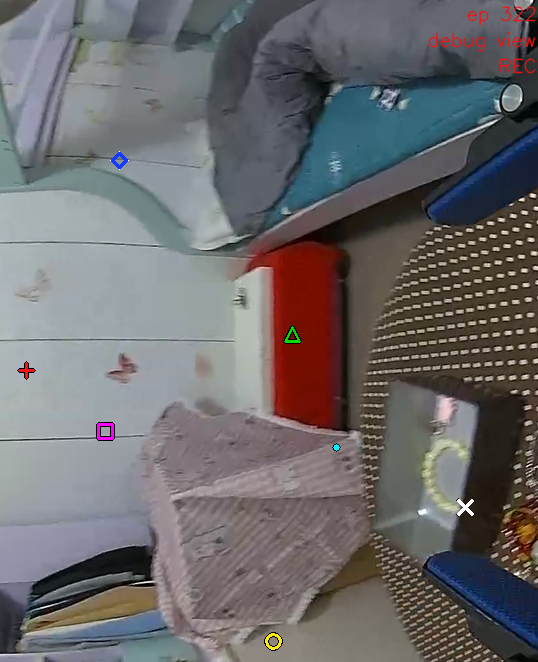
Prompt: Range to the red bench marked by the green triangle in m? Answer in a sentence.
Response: The red bench marked by the green triangle is at a depth of 1.50 m.

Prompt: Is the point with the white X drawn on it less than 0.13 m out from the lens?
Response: no

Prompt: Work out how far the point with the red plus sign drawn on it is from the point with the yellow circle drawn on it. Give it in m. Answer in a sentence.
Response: distance from the point with the red plus sign drawn on it to the point with the yellow circle drawn on it is roughly 1.31 m

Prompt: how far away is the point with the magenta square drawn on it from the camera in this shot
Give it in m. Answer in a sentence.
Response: The point with the magenta square drawn on it sits 1.53 m from the camera.

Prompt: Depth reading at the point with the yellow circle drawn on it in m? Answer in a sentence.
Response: In this image, the depth of the point with the yellow circle drawn on it is roughly 0.88 m.

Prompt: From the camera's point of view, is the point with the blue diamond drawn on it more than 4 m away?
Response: no

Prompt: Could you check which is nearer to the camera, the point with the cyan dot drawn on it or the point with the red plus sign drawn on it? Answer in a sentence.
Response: Of the point with the cyan dot drawn on it and the point with the red plus sign drawn on it, the lower depth value goes to the point with the cyan dot drawn on it.

